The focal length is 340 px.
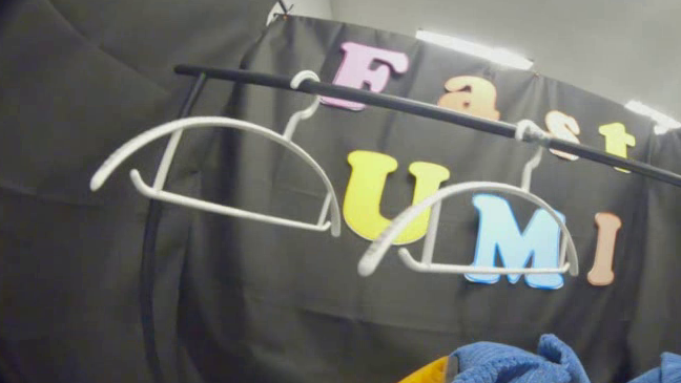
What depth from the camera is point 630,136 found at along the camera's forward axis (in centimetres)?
99.0

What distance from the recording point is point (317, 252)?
3.242ft

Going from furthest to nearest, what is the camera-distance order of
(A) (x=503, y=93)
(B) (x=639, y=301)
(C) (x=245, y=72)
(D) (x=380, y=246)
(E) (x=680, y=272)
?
(A) (x=503, y=93)
(B) (x=639, y=301)
(E) (x=680, y=272)
(C) (x=245, y=72)
(D) (x=380, y=246)

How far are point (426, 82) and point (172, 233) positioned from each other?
109.4 cm

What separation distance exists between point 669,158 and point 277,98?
1.49 m

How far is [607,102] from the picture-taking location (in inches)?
41.62

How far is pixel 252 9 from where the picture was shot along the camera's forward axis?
3.996ft

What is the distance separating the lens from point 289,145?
15.91 inches

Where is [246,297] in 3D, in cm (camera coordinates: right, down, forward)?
(-31.1, 35.7, 96.9)

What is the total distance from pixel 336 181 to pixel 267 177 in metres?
0.24

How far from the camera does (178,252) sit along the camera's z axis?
1016mm

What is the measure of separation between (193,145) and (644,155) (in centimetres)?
174.1

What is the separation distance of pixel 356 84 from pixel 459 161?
19.98 inches

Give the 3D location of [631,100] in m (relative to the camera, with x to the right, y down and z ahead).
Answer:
(2.341, -0.909, 1.917)

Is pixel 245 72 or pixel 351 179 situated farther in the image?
pixel 351 179

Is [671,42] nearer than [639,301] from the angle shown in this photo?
No

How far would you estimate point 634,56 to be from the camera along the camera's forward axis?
4.979ft

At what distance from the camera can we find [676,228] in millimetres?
706

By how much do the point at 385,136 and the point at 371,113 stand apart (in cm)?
11.5

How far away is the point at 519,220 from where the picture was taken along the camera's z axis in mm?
962

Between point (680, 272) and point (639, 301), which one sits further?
point (639, 301)

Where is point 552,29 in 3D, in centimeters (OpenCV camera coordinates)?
(143.8, -139.1, 182.9)

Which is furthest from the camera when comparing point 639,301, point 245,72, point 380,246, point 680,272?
point 639,301
